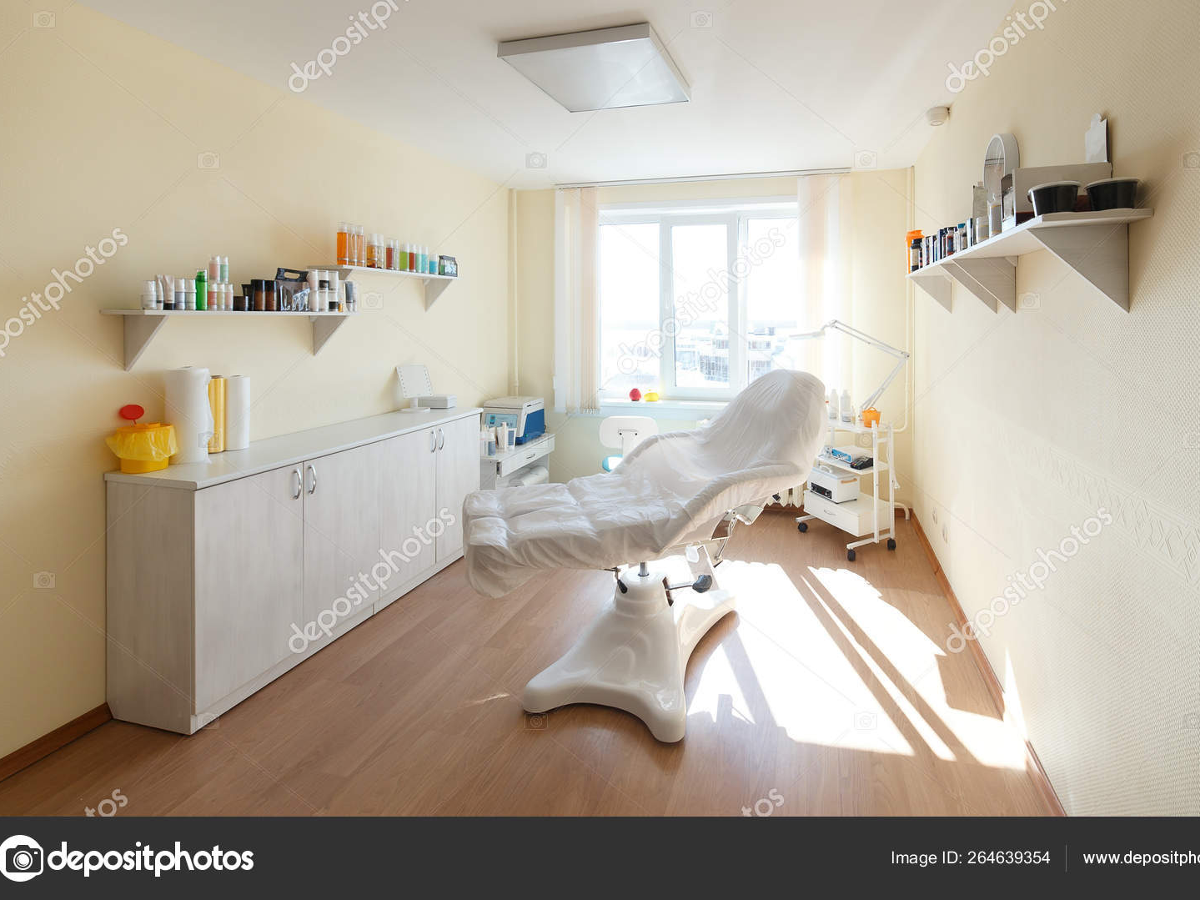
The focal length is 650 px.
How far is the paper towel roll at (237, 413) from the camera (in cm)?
270.1
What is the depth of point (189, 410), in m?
2.451
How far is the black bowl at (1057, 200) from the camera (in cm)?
140.9
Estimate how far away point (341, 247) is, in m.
3.297
